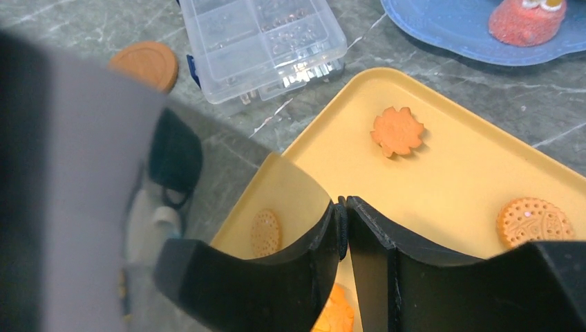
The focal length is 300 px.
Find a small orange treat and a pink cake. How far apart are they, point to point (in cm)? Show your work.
Small orange treat: at (397, 131), depth ≈ 25.4 cm
Pink cake: at (522, 25), depth ≈ 26.0 cm
Gap in the image plane ≈ 14.6 cm
Depth gap = 26.0 - 25.4 = 0.6 cm
Straight-line distance = √(gap in the image plane² + depth gap²) = √(14.6² + 0.6²) = 14.6 cm
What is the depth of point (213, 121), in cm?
29.3
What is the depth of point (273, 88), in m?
0.273
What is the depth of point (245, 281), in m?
0.053
